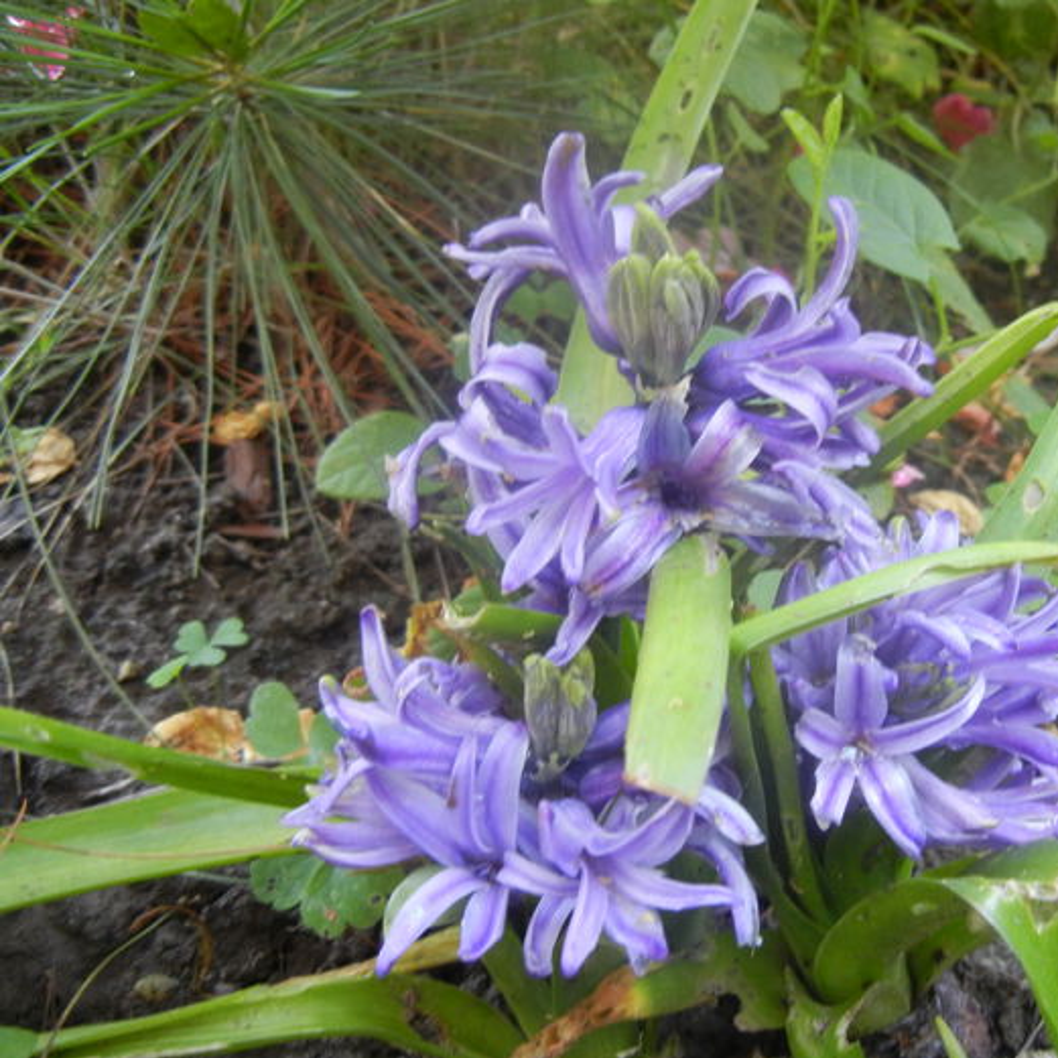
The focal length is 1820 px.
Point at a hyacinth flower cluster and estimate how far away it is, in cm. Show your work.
Position in the image: (589, 561)
Endpoints: (577, 969), (833, 202)
Apparent span = √((833 − 577)² + (969 − 202)²) = 809 px
Real span ≈ 14.5 cm
Distance = focal length × real span ÷ apparent span = 1820 × 14.5 ÷ 809 = 32.6 cm
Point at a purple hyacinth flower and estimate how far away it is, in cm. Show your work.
Position in the image: (937, 701)
Endpoints: (823, 559), (1050, 831)
Apparent span = √((1050 − 823)² + (831 − 559)²) = 354 px
Real span ≈ 6.7 cm
Distance = focal length × real span ÷ apparent span = 1820 × 6.7 ÷ 354 = 34.4 cm
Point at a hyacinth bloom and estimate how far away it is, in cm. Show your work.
Position in the image: (683, 411)
Endpoints: (390, 484), (927, 346)
Apparent span = √((927 − 390)² + (484 − 346)²) = 554 px
Real span ≈ 9.9 cm
Distance = focal length × real span ÷ apparent span = 1820 × 9.9 ÷ 554 = 32.5 cm
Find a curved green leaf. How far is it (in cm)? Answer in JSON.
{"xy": [886, 589], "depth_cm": 31.3}
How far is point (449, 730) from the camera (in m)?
0.33
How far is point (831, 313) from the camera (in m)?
0.34
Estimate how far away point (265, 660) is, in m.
0.52
